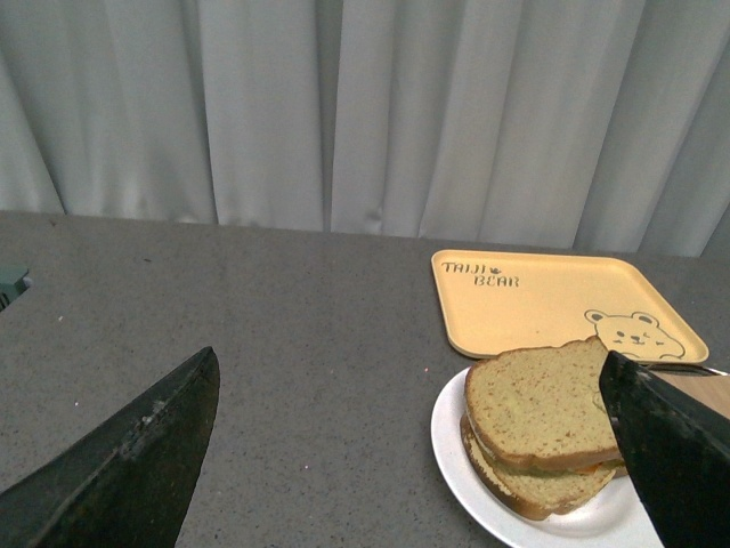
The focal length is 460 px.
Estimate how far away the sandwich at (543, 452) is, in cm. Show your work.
True span ≈ 13.3 cm
Endpoints: (527, 350), (554, 513)
Apparent span = √((554 − 527)² + (513 − 350)²) = 165 px
Depth = focal length × true span ÷ apparent span = 460 × 13.3 ÷ 165 = 37.1 cm
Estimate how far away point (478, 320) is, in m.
0.570
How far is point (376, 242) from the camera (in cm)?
73.0
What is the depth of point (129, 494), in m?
0.068
